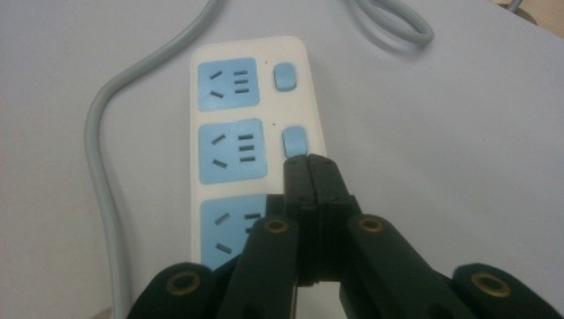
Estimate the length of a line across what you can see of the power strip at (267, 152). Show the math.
Real size ≈ 7.0 cm
Endpoints: (190, 152), (325, 152)
Size in the image = 325 − 190 = 135 px
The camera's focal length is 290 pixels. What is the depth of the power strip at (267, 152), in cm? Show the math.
Distance = focal length × real size ÷ size in the image = 290 × 7.0 ÷ 135 = 15.0 cm
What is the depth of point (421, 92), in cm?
19.4
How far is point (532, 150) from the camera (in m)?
0.177
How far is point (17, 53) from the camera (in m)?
0.212
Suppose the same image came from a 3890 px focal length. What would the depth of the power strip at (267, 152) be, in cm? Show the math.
Distance = focal length × real size ÷ size in the image = 3890 × 7.0 ÷ 135 = 201.7 cm
